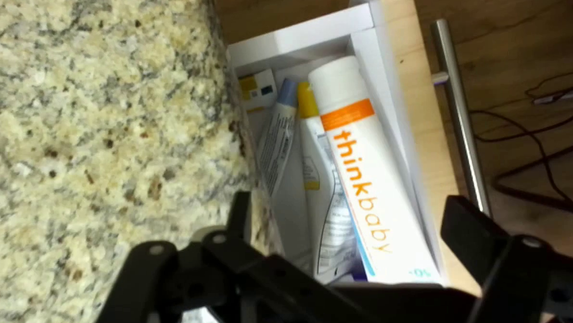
the point at (x=155, y=217) z-depth: 18.7 cm.
distance from camera to the thinkbaby tube located at (x=371, y=192): 24.0 cm.
3D dist the pulled-out drawer located at (x=304, y=30) to the thinkbaby tube located at (x=371, y=192): 11.9 cm.
camera-to-pulled-out drawer located at (x=304, y=30) distance: 24.2 cm.
farther from viewpoint the point at (x=32, y=256) vs the point at (x=540, y=159): The point at (x=540, y=159).
the point at (x=314, y=317) depth: 7.4 cm.
depth at the point at (x=512, y=76): 103.0 cm.
the point at (x=512, y=76) distance from the point at (x=155, y=217): 114.6 cm.
